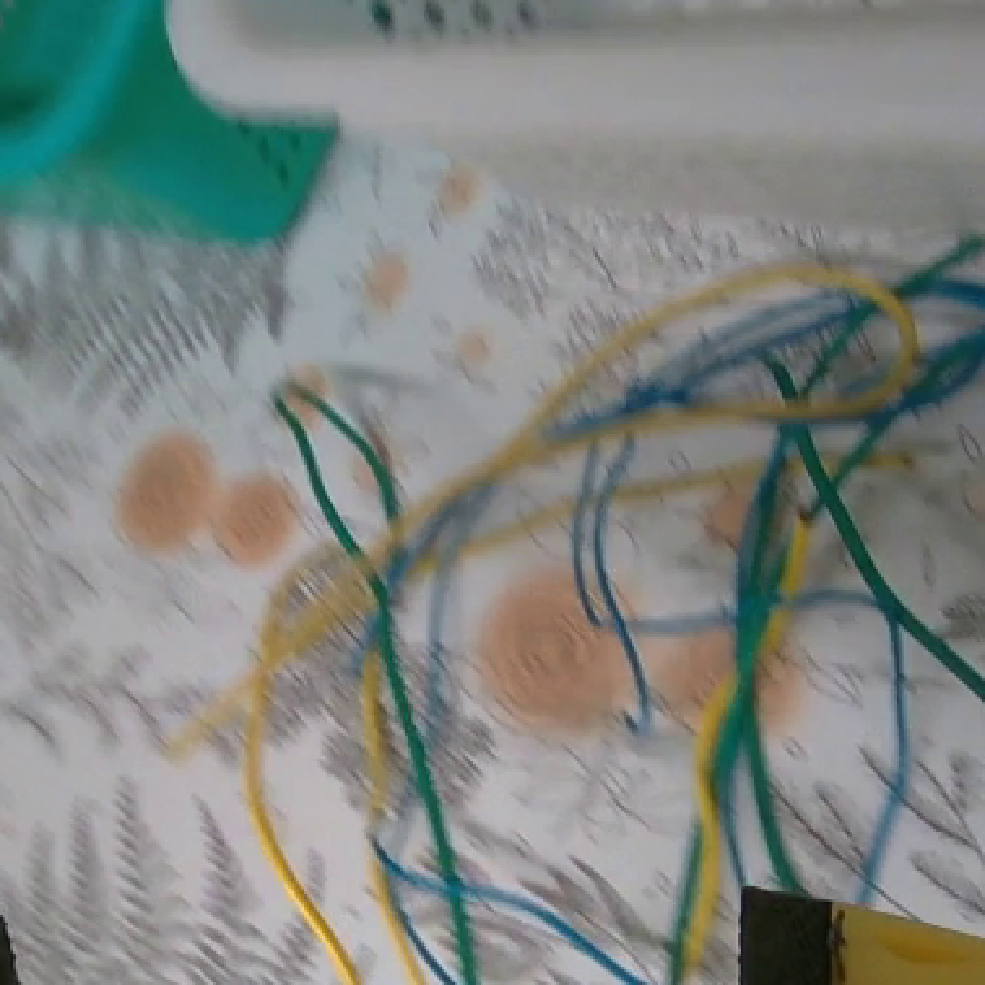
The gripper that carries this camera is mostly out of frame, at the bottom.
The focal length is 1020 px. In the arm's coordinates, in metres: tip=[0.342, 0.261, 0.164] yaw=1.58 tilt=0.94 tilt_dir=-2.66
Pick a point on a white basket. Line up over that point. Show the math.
White basket: pixel (905, 87)
Where the gripper would land: (754, 944)
Offset right in the image ~ 0.059 m
Offset up in the image ~ 0.104 m
Image right, in the arm's axes = (cos(yaw), sin(yaw)) = (cos(1.58), sin(1.58)) = (-0.009, 1.000)
Image up, in the arm's axes = (-sin(yaw), cos(yaw)) = (-1.000, -0.009)
Move = offset right * image right + offset up * image up = 0.059 * (-0.009, 1.000) + 0.104 * (-1.000, -0.009) = (-0.105, 0.058) m
New position = tip + move = (0.342, 0.261) + (-0.105, 0.058) = (0.237, 0.319) m
Distance to move = sqrt((-0.105)**2 + 0.058**2) = 0.120 m
Lined up to begin with (within 0.02 m)? 0.120 >= 0.02, so no
